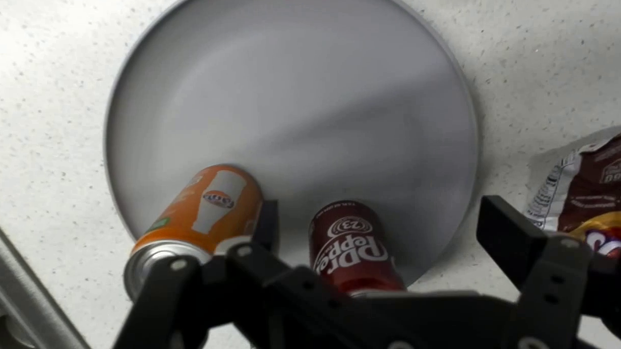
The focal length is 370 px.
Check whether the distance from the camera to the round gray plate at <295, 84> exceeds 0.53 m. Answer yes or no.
No.
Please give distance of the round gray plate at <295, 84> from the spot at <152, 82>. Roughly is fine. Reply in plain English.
Between the round gray plate at <295, 84> and the spot at <152, 82>, the distance is 0.10 m.
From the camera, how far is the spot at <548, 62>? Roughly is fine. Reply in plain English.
The spot at <548, 62> is at a depth of 0.26 m.
